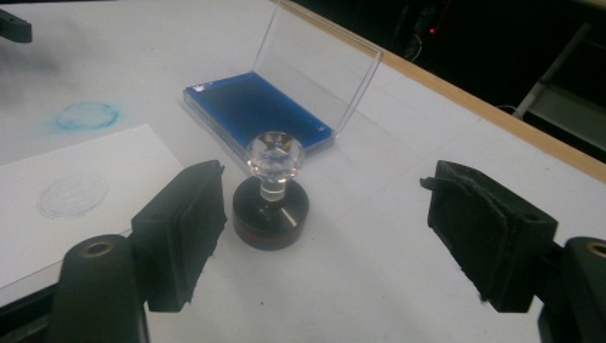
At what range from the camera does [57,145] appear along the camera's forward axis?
0.252 meters

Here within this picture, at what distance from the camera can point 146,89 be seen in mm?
328

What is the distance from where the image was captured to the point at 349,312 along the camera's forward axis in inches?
7.48

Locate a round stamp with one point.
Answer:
[273,193]

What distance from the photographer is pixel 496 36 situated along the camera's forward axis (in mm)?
1548

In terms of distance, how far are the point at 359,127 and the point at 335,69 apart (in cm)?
7.2

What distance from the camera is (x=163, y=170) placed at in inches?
9.82

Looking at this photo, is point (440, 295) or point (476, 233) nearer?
point (476, 233)

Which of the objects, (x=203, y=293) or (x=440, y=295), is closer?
(x=203, y=293)

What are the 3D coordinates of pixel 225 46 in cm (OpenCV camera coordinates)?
(-10.8, -17.5, 43.4)

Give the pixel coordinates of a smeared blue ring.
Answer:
[87,115]

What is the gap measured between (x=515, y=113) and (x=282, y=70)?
1.570m

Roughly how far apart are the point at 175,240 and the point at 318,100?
268mm

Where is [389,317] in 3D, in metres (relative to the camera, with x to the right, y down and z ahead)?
(0.054, 0.091, 0.192)

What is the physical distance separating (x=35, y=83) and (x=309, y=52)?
0.901 feet

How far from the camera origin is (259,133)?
28.1 cm

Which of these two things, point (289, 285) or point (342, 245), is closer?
point (289, 285)

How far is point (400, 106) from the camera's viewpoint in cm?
38.9

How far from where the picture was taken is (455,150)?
0.337 m
